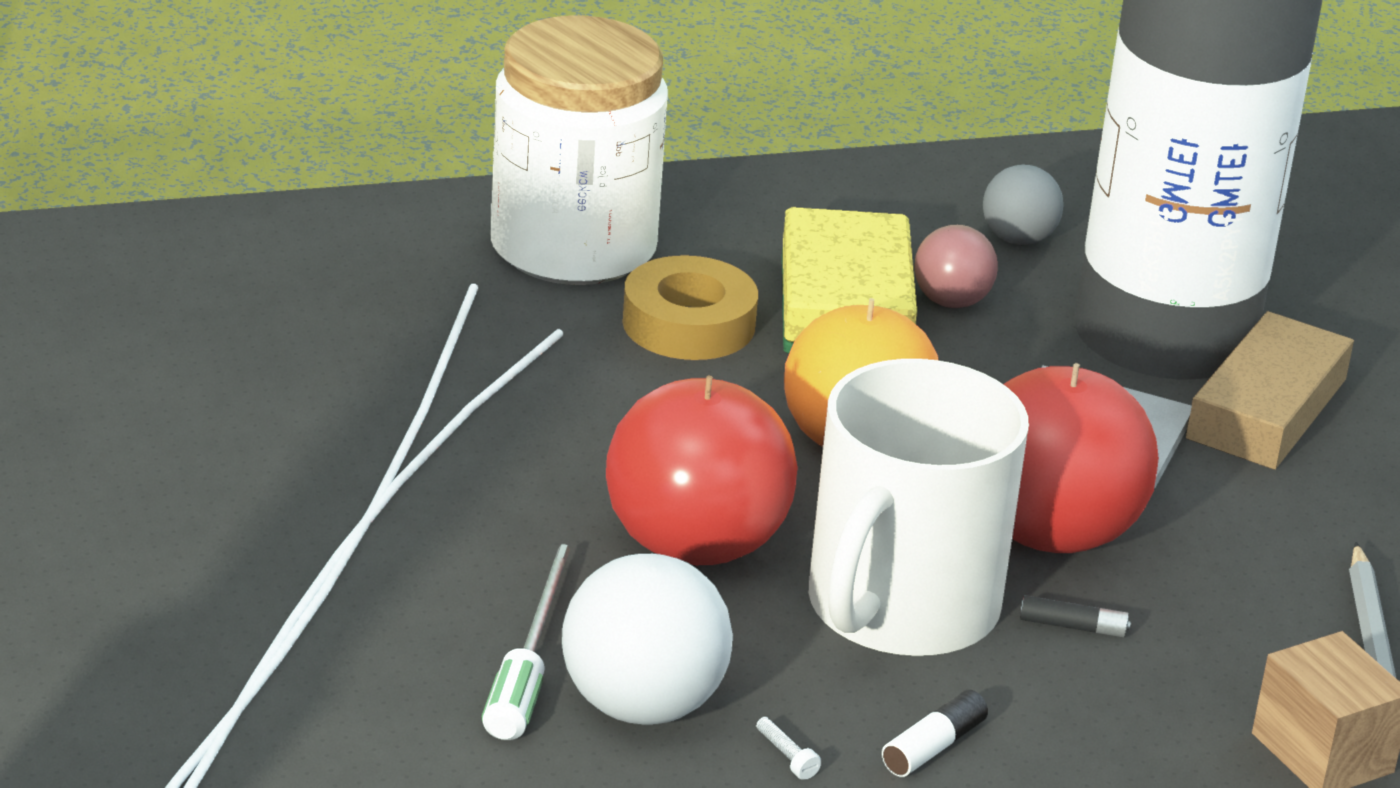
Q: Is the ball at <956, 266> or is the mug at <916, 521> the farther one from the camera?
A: ball
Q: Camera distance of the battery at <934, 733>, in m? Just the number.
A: 1.27
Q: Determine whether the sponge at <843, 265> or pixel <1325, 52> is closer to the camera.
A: sponge at <843, 265>
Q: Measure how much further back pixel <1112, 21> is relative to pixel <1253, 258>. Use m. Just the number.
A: 1.79
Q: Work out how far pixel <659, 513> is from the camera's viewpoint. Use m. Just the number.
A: 1.33
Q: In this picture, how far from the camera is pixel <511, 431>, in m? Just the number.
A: 1.45
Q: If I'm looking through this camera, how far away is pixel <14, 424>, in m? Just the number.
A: 1.43
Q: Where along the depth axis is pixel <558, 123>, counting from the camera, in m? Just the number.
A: 1.51
